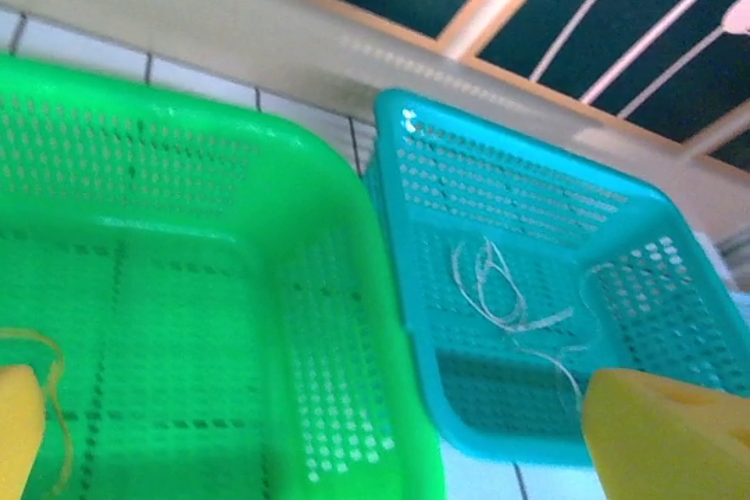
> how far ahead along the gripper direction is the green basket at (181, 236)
approximately 251 mm
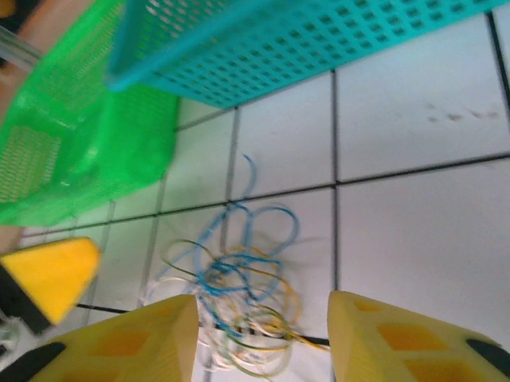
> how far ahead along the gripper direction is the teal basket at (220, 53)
approximately 171 mm
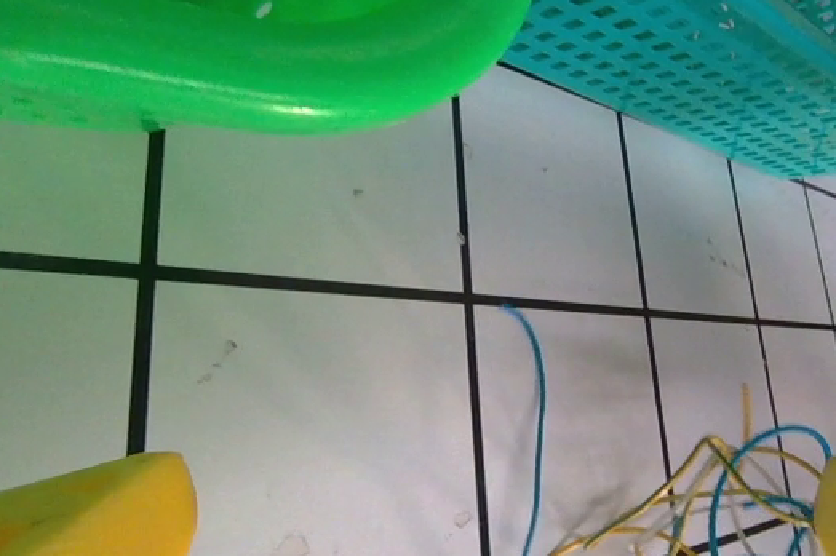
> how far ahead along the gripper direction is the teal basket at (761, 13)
approximately 118 mm
